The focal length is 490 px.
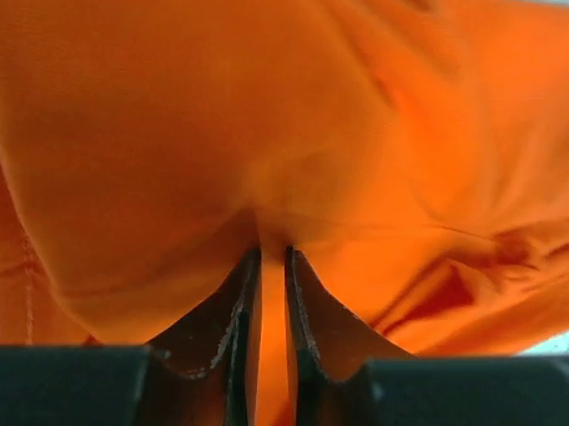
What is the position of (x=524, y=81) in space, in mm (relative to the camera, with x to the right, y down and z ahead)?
(89, -49, 180)

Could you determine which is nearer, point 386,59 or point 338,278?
point 386,59

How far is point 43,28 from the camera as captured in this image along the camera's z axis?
0.093 meters

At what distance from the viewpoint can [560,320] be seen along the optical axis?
0.314 meters

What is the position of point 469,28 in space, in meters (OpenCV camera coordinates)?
(0.058, -0.058, 0.151)

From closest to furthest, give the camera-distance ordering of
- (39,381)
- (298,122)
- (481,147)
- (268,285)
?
(39,381) → (298,122) → (268,285) → (481,147)

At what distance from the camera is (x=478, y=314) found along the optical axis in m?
0.249

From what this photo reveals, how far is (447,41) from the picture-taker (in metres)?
0.143

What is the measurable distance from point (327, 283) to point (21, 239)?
0.328 feet

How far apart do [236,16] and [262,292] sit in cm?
8.5

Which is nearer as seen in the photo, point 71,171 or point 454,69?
point 71,171

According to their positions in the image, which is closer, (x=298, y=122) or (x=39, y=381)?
(x=39, y=381)

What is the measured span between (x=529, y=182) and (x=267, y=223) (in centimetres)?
13.3

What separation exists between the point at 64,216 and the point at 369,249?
104mm

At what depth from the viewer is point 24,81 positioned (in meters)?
0.096

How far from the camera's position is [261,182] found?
0.441 ft

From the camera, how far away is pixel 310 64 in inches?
4.90

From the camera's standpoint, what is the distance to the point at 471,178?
7.27 inches

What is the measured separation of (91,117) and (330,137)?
63 millimetres

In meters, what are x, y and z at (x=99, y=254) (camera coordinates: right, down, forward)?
(-0.046, 0.010, 0.120)

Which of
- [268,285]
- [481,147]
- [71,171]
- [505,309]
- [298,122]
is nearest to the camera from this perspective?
[71,171]

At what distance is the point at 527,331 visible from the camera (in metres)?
0.296

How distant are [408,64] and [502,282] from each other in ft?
0.489
